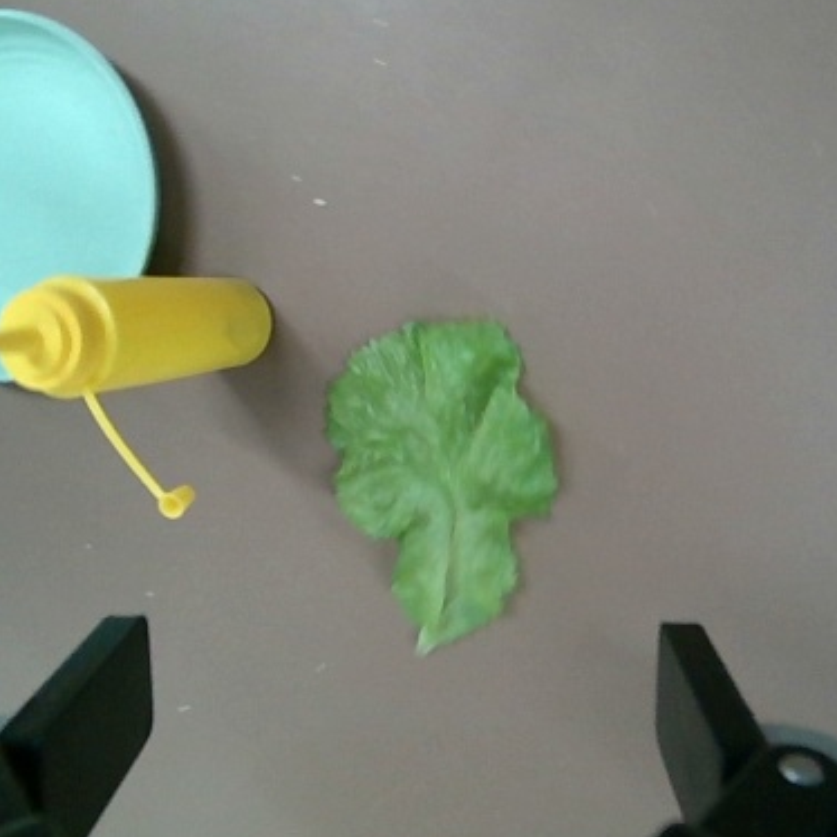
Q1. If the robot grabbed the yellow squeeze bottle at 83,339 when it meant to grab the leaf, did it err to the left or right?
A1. left

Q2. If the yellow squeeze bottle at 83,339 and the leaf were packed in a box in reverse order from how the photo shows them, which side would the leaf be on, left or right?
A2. left

